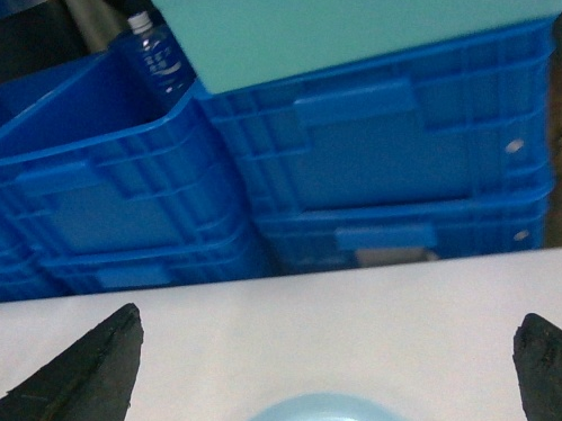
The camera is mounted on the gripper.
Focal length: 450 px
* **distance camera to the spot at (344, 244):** 0.496m
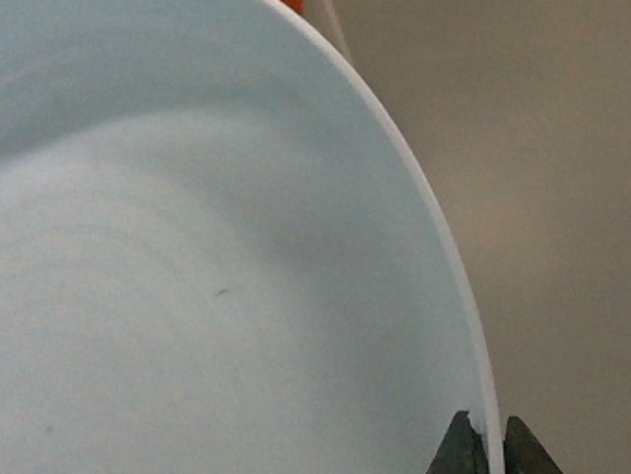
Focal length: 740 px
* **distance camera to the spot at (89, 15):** 0.142m
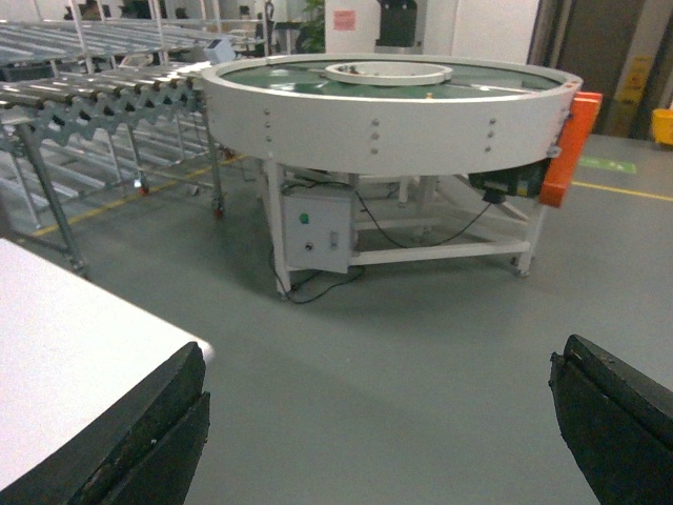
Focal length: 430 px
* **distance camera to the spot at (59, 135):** 1.617m
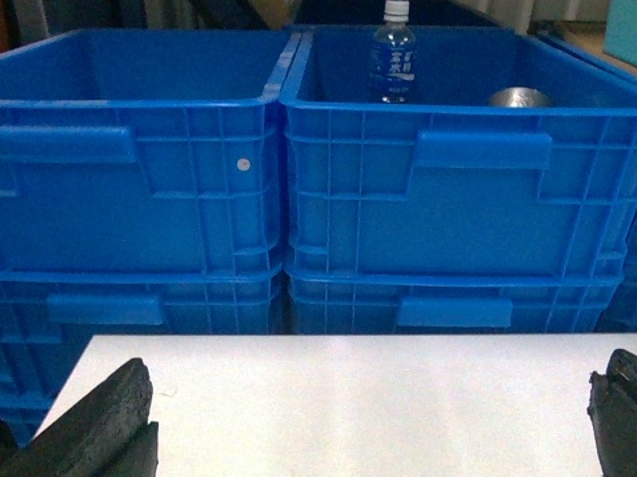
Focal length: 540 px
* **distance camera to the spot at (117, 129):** 0.409m
